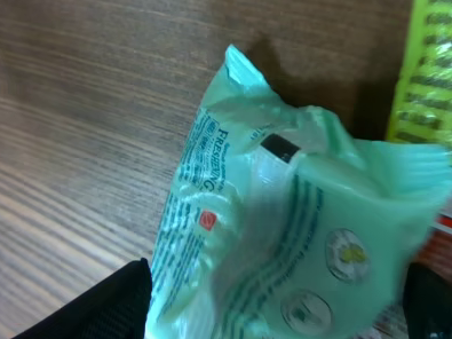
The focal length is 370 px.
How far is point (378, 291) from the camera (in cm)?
8.4
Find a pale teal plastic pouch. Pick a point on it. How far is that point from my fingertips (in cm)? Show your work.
Where the fingertips would meet: pixel (276, 279), depth ≈ 9.5 cm
Pale teal plastic pouch: pixel (301, 207), depth ≈ 8.6 cm
Ahead = object depth - fingertip depth = 8.6 - 9.5 = -0.9 cm
Right of the fingertips ≈ 0.6 cm
Down from the fingertips ≈ -2.0 cm
Distance = √(ahead² + right² + down²) = √((-0.9)² + 0.6² + (-2.0)²) = 2.3 cm
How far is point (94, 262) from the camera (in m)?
0.165
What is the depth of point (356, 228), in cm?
8.2
